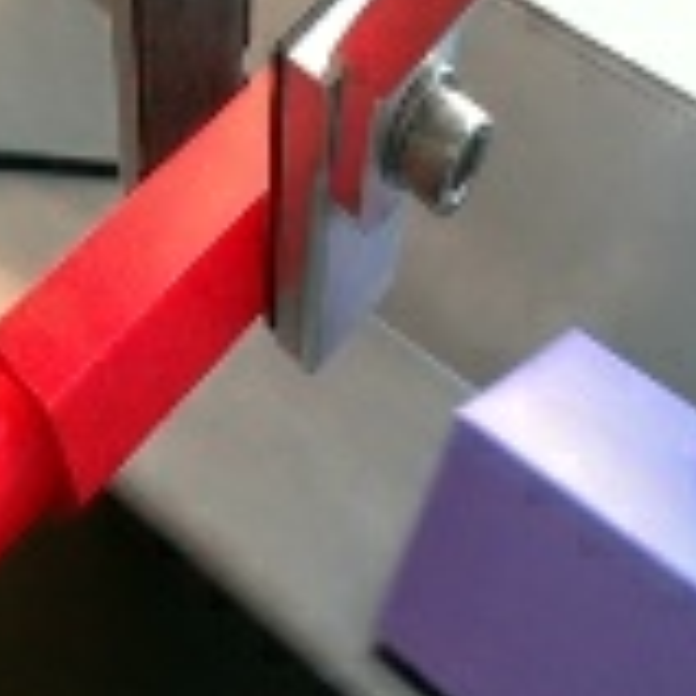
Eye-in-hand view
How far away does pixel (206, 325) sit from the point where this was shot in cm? It's 13.5 cm away.
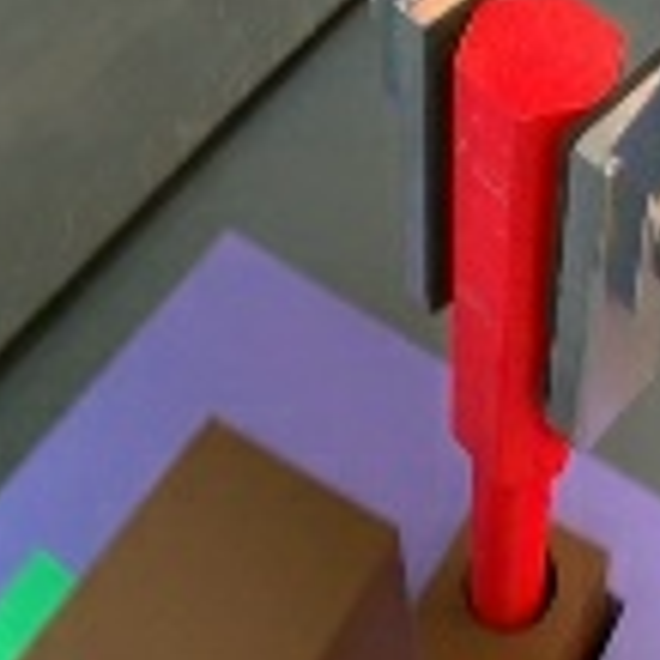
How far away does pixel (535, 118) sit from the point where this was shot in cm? It's 11.7 cm away.
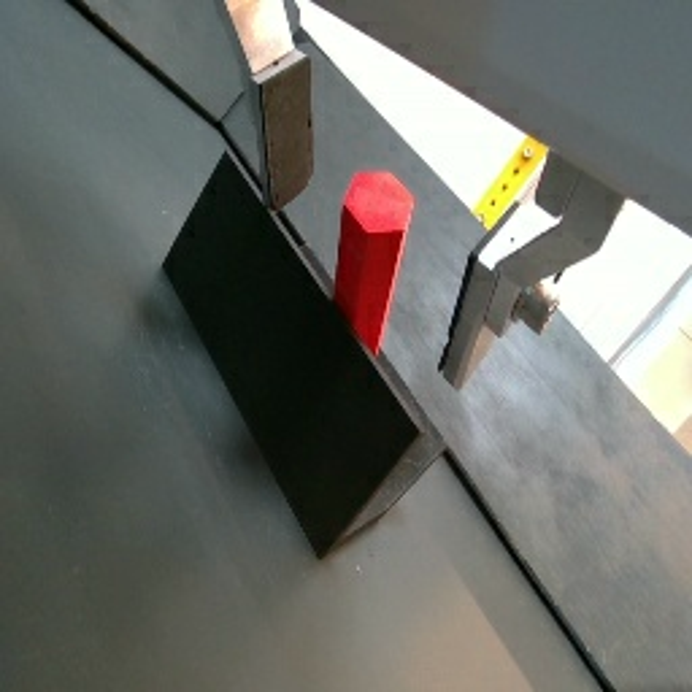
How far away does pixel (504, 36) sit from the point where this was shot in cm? It's 6.5 cm away.
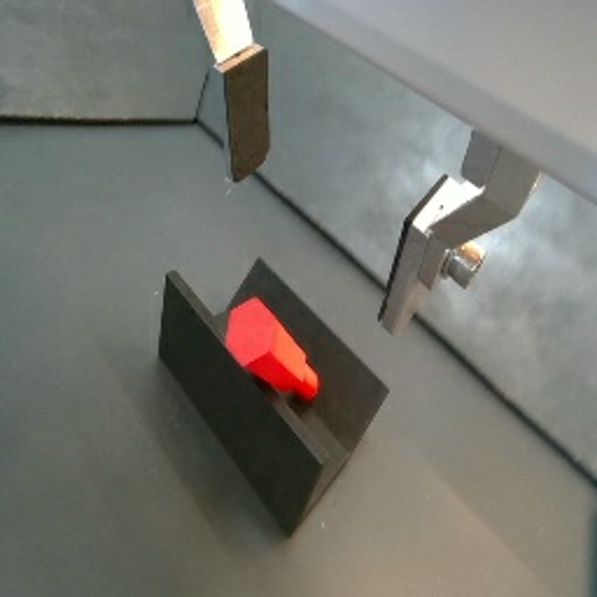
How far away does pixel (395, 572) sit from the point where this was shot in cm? It's 19.4 cm away.
